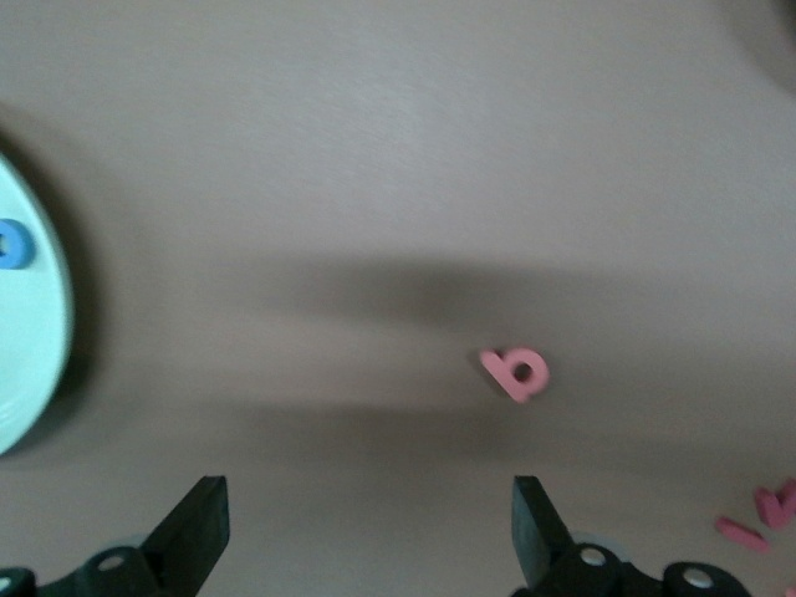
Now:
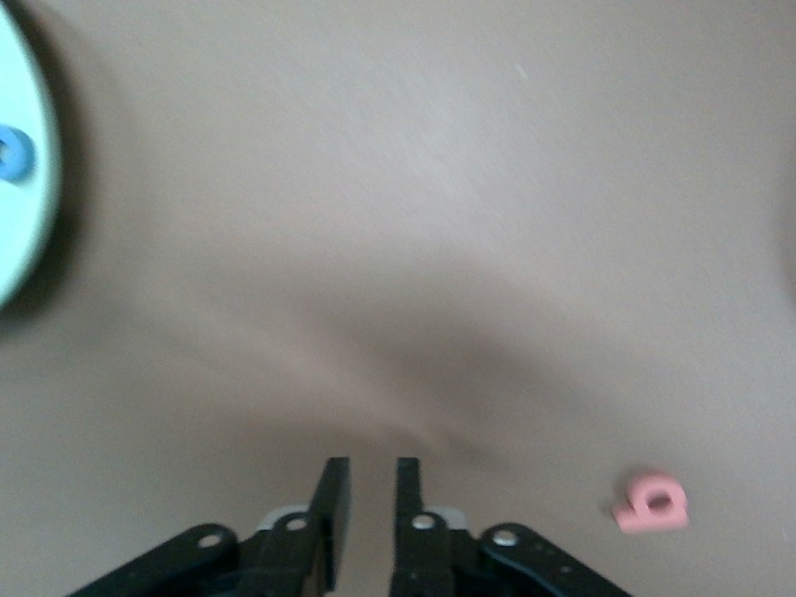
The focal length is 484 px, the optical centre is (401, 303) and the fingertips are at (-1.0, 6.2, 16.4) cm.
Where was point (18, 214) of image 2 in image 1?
[37, 296]
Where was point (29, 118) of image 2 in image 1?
[12, 205]
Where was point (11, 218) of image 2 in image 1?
[32, 302]
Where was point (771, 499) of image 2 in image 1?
out of view
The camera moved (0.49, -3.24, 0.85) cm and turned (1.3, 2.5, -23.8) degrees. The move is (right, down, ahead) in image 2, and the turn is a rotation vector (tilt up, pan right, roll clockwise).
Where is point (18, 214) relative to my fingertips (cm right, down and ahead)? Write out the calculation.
Same point in image 1: (37, 296)
Lens distortion: small
Corrected for the turn = (37, 296) rotated by (-1.3, -2.5, 23.8) degrees = (38, 152)
Shift in y = 152 − 214 = -62 px
Pixels from centre = 152 − 303 = -151 px
Depth = (focal length × move down − pixels from centre × move ahead) / shift = (484 × (-3.24) − (-151) × 0.85) / (-62) = (-1568.16 − (-128.35)) / (-62) = -1439.81 / (-62) = 23.2 cm
Right of the camera ≈ -18.6 cm
Down from the camera ≈ -4.3 cm
From the fingertips = (right, down, depth) − fingertips = (-18.6, -4.3, 23.2) − (-1.0, 6.2, 16.4) = (-17.6, -10.5, 6.8) cm
If I closed now, would that point be between the fingertips? no
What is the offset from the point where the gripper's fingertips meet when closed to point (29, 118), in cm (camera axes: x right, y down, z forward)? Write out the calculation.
Same point in image 1: (12, 205)
Lens distortion: small
Corrected for the turn = (12, 205) rotated by (-1.3, -2.5, 23.8) degrees = (53, 56)
Shift in y = 56 − 118 = -62 px
Pixels from centre = 56 − 303 = -247 px
Depth = (focal length × move down − pixels from centre × move ahead) / shift = (484 × (-3.24) − (-247) × 0.85) / (-62) = (-1568.16 − (-209.95)) / (-62) = -1358.21 / (-62) = 21.9 cm
Right of the camera ≈ -17.1 cm
Down from the camera ≈ -8.5 cm
From the fingertips = (right, down, depth) − fingertips = (-17.1, -8.5, 21.9) − (-1.0, 6.2, 16.4) = (-16.1, -14.7, 5.5) cm
If I closed now, would that point be between the fingertips? no
